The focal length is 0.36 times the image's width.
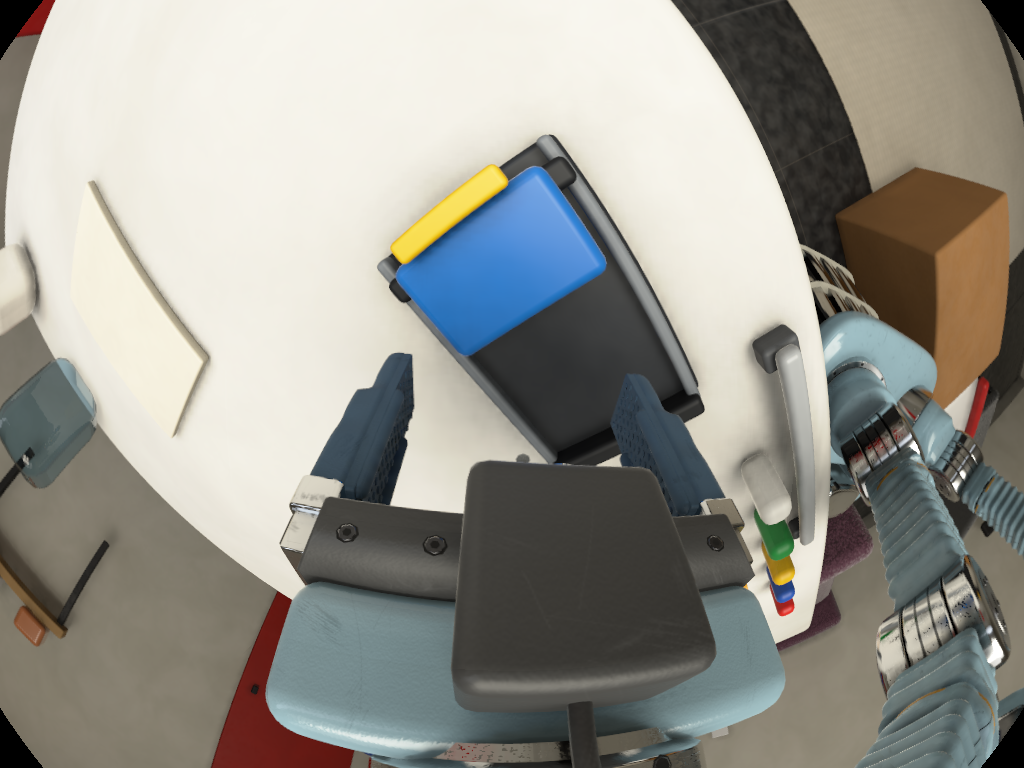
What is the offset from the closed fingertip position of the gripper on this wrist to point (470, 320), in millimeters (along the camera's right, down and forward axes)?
(-23, -34, 19)

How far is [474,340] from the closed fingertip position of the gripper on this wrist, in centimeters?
4.1

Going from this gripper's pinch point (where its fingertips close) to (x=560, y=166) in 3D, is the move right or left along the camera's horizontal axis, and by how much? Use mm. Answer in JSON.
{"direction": "right", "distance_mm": 19}

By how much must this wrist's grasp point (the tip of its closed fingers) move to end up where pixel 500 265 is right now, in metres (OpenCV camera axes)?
(-0.008, -0.057, 0.003)

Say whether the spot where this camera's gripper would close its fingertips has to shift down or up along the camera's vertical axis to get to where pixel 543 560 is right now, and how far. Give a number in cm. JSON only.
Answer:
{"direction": "down", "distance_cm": 1.9}

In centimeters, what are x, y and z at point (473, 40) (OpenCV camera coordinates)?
(-2.0, -17.5, 12.7)

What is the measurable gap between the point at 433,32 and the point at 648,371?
0.23 metres

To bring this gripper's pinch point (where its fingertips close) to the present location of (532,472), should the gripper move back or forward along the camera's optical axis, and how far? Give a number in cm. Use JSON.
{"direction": "back", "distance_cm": 10.4}

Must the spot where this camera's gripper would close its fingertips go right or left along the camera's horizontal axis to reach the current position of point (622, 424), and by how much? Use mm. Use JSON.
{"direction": "right", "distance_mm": 45}

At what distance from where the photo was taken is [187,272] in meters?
0.20

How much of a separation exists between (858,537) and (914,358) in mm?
756

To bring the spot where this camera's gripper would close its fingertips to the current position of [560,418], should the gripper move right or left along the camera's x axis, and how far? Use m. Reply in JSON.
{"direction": "right", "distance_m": 0.030}

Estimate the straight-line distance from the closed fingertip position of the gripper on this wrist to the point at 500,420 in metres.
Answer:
0.10

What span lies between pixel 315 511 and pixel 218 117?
0.27 meters

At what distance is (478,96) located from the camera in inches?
5.72

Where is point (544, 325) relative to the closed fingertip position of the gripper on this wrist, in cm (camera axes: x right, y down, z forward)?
(1.6, -3.6, 4.7)

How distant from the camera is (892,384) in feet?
1.43

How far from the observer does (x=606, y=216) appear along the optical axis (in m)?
0.17

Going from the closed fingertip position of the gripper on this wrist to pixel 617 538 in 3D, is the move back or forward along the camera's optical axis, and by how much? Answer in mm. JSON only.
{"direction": "back", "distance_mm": 114}

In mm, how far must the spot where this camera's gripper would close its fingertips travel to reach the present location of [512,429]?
106
